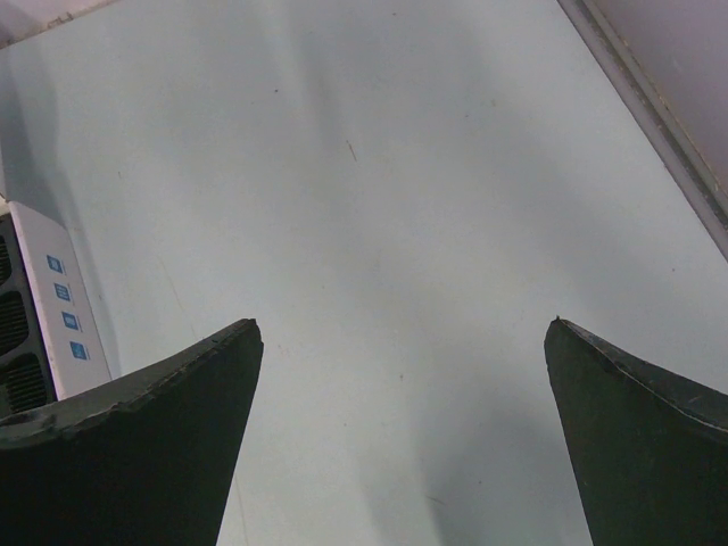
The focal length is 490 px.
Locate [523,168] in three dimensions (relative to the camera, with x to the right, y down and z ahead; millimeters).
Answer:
(141, -91, 419)

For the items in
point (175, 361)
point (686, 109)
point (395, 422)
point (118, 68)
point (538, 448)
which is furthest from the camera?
point (118, 68)

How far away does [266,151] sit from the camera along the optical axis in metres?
0.48

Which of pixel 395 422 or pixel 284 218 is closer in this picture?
pixel 395 422

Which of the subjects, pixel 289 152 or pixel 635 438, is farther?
pixel 289 152

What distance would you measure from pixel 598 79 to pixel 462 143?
0.14 meters

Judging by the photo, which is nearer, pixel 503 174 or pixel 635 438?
pixel 635 438

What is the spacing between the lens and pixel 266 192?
1.530 feet

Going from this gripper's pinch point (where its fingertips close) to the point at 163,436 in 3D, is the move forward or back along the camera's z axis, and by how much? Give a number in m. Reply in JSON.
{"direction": "back", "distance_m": 0.056}

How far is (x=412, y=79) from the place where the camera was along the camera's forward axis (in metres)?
0.47

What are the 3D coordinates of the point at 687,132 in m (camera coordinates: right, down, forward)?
(0.287, -0.125, 0.409)

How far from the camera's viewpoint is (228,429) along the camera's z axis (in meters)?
0.12

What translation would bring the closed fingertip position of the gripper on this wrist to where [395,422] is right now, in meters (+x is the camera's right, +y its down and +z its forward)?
(0.013, 0.098, 0.230)

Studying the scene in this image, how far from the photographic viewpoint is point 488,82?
453 millimetres

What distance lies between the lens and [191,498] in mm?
105

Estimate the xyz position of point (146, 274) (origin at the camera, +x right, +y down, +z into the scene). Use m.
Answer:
(-0.199, 0.002, 0.467)

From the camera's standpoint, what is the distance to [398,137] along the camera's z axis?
1.494 feet

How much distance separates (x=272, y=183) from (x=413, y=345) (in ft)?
0.67

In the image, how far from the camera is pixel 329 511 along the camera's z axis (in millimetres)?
370

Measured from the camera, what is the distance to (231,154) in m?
0.49

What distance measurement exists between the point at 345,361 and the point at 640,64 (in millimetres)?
383

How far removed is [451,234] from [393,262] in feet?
0.18

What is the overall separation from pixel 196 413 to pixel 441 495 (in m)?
0.30

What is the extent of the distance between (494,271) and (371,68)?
241 millimetres

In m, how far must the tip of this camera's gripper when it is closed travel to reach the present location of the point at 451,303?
0.26

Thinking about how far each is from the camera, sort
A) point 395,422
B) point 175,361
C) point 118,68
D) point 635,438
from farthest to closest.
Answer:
point 118,68 → point 395,422 → point 175,361 → point 635,438

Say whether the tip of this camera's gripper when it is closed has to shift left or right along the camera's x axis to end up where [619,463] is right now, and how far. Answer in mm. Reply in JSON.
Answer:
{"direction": "right", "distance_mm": 41}
